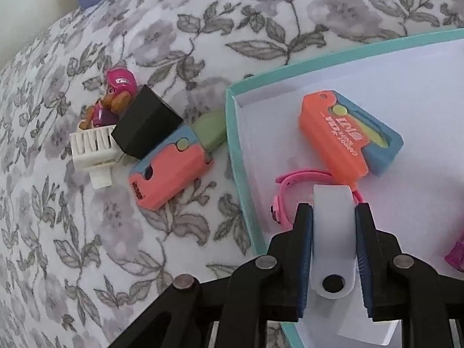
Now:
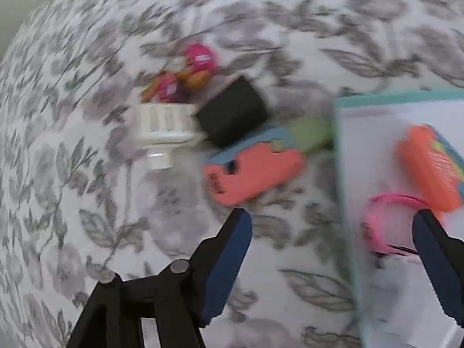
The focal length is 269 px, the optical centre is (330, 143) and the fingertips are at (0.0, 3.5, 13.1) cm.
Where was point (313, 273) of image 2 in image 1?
[235, 264]
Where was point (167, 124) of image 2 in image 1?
[92, 146]
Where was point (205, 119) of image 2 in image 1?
[118, 135]
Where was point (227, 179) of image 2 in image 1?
[145, 185]
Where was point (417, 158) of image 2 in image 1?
[312, 127]
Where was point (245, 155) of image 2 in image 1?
[156, 159]
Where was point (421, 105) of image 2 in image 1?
[324, 72]
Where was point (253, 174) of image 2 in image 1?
[163, 176]
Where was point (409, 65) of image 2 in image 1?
[315, 36]
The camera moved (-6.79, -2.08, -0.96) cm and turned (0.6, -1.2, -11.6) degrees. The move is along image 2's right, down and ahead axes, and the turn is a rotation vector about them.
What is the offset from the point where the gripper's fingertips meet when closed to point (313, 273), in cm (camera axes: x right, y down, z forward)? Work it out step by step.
In image 1: (235, 264)
Lens distortion: too large to triangulate
Depth ≈ 18.0 cm
Right of the camera ≈ -1.2 cm
Down from the camera ≈ 9.5 cm
From the fingertips = (right, down, depth) − fingertips = (-1.2, 9.5, 18.0) − (0.0, 3.5, 13.1) = (-1.2, 6.0, 4.9) cm
Would closing now pinch that exact spot? no
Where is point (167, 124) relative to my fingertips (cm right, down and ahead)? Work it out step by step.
In image 1: (92, 146)
Lens distortion: too large to triangulate
Depth ≈ 16.8 cm
Right of the camera ≈ -11.8 cm
Down from the camera ≈ -1.4 cm
From the fingertips = (right, down, depth) − fingertips = (-11.8, -1.4, 16.8) − (0.0, 3.5, 13.1) = (-11.8, -4.9, 3.7) cm
Would closing now pinch that exact spot? no
